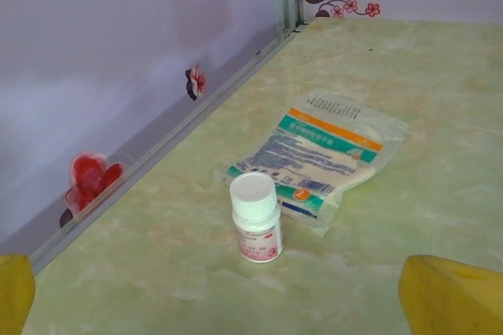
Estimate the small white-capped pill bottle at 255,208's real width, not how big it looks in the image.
About 2.7 centimeters
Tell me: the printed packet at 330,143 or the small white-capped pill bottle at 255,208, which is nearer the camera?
The small white-capped pill bottle
